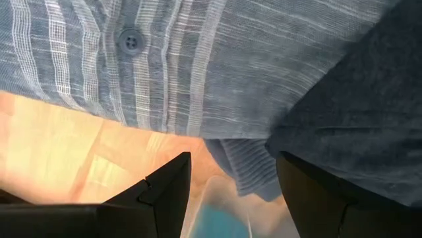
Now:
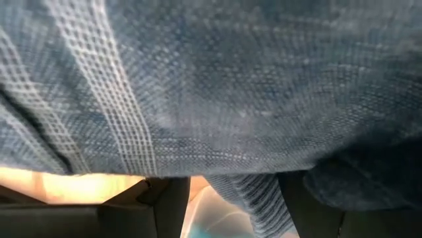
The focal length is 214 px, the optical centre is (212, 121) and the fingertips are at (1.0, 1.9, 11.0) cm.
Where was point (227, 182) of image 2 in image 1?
[222, 151]
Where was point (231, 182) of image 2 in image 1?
[225, 151]
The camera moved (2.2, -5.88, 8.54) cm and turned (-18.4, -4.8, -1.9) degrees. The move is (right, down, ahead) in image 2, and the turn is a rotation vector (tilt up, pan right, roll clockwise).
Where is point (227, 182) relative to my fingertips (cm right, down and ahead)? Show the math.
In image 1: (222, 151)
Lens distortion: small
Without the rotation = (222, 151) rotated by (18.4, 4.8, 1.9) degrees = (241, 82)
Shift in y = 82 − 182 = -100 px
Pixels from centre = 82 − 121 = -39 px
Depth = (focal length × move down − pixels from centre × move ahead) ÷ shift = (214 × (-5.88) − (-39) × 8.54) ÷ (-100) = (-1258.32 − (-333.06)) ÷ (-100) = -925.26 ÷ (-100) = 9.3 cm
Right of the camera = (x − centre x) × depth ÷ focal length = (227 − 212) × 9.3 ÷ 214 = 0.7 cm
Down from the camera = (y − centre y) × depth ÷ focal length = (182 − 121) × 9.3 ÷ 214 = 2.7 cm
Offset = (right, down, depth) − fingertips = (0.7, 2.7, 9.3) − (1.0, 1.9, 11.0) = (-0.3, 0.8, -1.7) cm
Between the fingers? yes
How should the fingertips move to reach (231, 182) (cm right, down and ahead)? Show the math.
In image 1: (225, 151)
Lens distortion: small
Without the rotation = (225, 151) rotated by (18.4, 4.8, 1.9) degrees = (244, 82)
Shift in y = 82 − 182 = -100 px
Pixels from centre = 82 − 121 = -39 px
Depth = (focal length × move down − pixels from centre × move ahead) ÷ shift = (214 × (-5.88) − (-39) × 8.54) ÷ (-100) = (-1258.32 − (-333.06)) ÷ (-100) = -925.26 ÷ (-100) = 9.3 cm
Right of the camera = (x − centre x) × depth ÷ focal length = (231 − 212) × 9.3 ÷ 214 = 0.8 cm
Down from the camera = (y − centre y) × depth ÷ focal length = (182 − 121) × 9.3 ÷ 214 = 2.7 cm
Offset = (right, down, depth) − fingertips = (0.8, 2.7, 9.3) − (1.0, 1.9, 11.0) = (-0.2, 0.8, -1.7) cm
Between the fingers? yes
